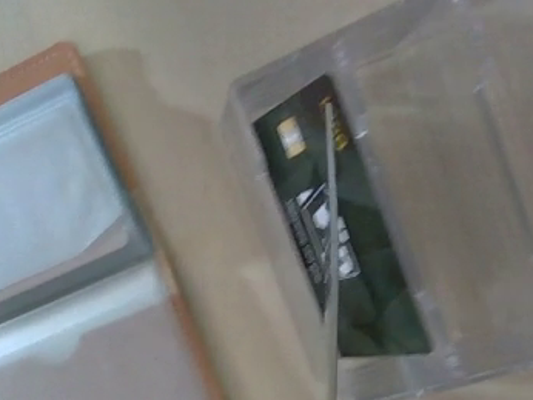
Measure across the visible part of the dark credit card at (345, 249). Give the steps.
Physical size ≈ 8.5 cm
Edges: (289, 97), (384, 354)
Size in pixels = √((384 - 289)² + (354 - 97)²) = 274 px
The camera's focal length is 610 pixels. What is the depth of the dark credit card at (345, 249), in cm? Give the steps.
Depth = focal length · physical size / size in pixels = 610 · 8.5 / 274 = 18.9 cm
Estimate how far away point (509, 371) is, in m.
0.216
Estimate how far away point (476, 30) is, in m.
0.203
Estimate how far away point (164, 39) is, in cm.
21.7
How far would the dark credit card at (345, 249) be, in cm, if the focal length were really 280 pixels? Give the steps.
Depth = focal length · physical size / size in pixels = 280 · 8.5 / 274 = 8.7 cm
